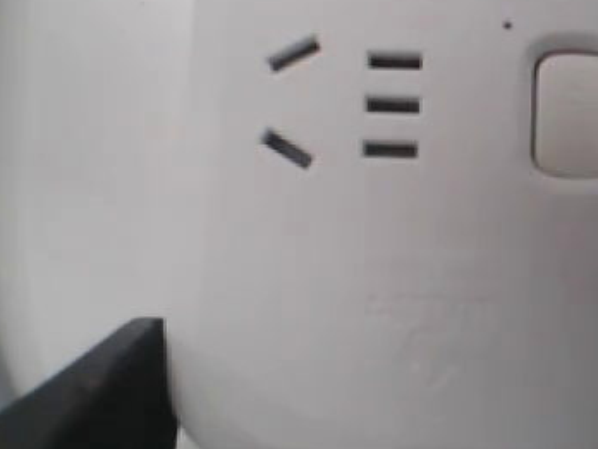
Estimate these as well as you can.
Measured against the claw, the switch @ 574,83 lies right.
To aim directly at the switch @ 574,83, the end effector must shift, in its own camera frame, up.
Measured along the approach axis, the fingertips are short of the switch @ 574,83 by 1.0 centimeters.
